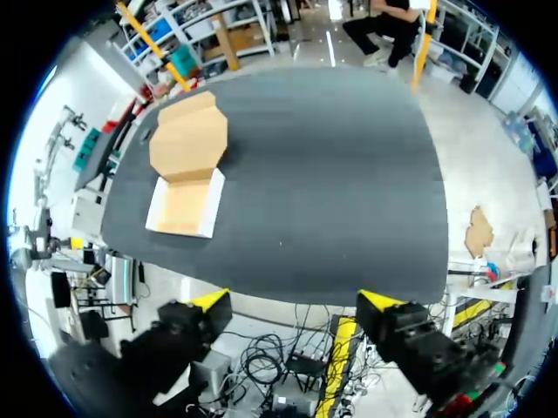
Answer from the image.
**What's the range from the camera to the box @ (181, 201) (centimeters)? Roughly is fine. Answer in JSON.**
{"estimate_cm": 39}

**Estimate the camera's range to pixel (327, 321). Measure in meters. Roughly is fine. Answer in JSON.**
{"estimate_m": 0.93}

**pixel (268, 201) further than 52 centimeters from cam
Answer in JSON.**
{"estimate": false}

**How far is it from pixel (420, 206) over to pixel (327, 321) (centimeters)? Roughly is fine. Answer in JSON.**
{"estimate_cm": 87}

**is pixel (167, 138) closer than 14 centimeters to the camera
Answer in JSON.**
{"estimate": false}

